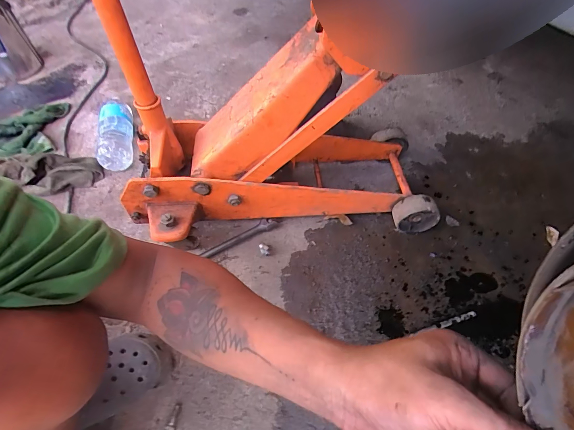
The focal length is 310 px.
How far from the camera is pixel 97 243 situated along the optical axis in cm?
23.6

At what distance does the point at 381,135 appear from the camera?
80.3 centimetres

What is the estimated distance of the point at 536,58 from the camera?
116.1 cm

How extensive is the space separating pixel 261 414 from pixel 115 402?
0.23 metres

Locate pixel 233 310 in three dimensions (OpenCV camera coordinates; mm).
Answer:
(-45, 80, 263)

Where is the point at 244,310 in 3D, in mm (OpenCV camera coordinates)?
(-35, 80, 260)

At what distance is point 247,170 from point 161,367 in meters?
0.37

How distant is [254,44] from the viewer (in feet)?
3.83

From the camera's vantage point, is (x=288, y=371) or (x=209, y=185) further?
(x=209, y=185)

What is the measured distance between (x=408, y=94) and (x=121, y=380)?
1.12 m

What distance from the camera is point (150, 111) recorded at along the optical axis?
1.784 ft

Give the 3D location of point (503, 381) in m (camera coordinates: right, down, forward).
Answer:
(0.132, 0.101, 0.191)

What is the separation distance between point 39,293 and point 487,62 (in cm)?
153.6

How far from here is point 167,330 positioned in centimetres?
28.3

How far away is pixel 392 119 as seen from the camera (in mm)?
967

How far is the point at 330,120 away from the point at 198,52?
0.83m

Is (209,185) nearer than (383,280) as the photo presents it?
Yes

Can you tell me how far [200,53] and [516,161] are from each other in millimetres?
1074

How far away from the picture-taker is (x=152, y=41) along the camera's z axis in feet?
3.73

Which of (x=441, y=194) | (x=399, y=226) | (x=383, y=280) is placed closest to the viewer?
(x=383, y=280)

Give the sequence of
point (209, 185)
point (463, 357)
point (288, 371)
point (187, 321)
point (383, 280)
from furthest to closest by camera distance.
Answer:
point (383, 280)
point (209, 185)
point (187, 321)
point (288, 371)
point (463, 357)

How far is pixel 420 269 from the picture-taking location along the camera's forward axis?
2.213 ft

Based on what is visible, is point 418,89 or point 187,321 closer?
point 187,321
